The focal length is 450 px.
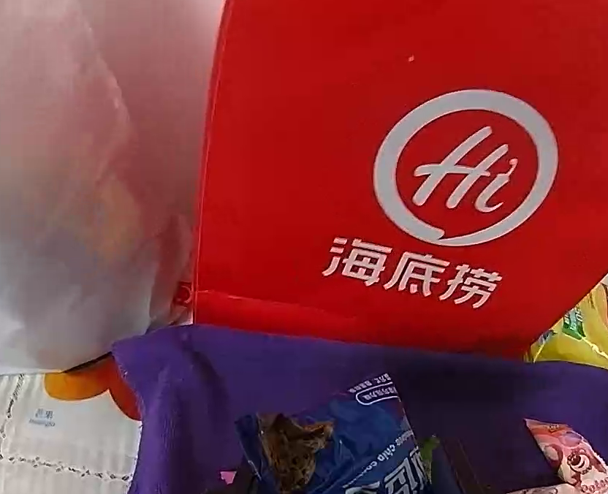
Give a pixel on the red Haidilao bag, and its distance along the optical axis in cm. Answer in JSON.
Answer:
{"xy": [435, 122], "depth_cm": 17.2}

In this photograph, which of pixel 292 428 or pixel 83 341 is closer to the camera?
pixel 292 428

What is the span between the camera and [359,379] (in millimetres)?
251

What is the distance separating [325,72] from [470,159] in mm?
73

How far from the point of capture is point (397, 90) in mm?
163

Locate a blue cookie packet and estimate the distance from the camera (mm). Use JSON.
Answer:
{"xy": [362, 473], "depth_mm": 93}

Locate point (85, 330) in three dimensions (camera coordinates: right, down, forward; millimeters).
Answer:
(-117, 39, 217)

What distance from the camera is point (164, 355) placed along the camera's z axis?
0.717ft

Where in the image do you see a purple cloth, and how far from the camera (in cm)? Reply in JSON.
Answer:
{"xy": [187, 414], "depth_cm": 20.6}

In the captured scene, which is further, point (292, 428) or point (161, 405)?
point (161, 405)

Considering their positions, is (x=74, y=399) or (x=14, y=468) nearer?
(x=14, y=468)

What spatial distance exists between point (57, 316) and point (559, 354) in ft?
1.088

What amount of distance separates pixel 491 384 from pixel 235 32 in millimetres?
254

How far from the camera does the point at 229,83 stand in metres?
0.161

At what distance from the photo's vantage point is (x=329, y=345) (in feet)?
0.822

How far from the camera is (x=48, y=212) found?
0.160 meters

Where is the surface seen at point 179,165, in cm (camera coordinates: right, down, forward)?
(-7.6, -5.2, 26.6)

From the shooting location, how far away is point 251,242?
0.716 ft

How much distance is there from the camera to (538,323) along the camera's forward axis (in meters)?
0.252

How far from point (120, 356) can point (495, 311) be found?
211mm
